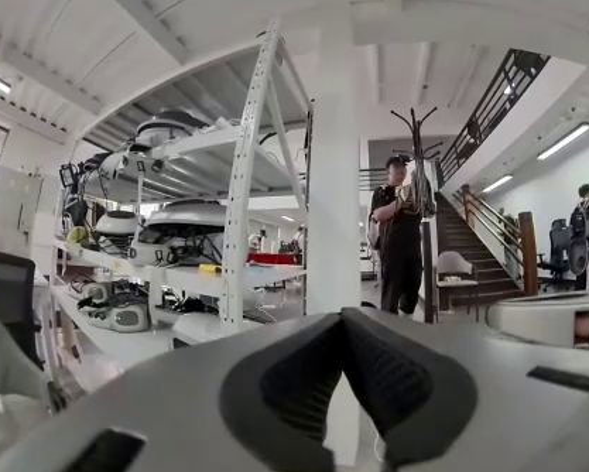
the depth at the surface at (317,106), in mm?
Roughly 898 mm.

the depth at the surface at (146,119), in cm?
Depth: 103 cm.

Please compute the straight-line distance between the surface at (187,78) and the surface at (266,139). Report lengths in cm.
I get 56 cm.

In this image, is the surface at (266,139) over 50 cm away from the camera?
Yep.

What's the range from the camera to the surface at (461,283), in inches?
The depth is 71 in.

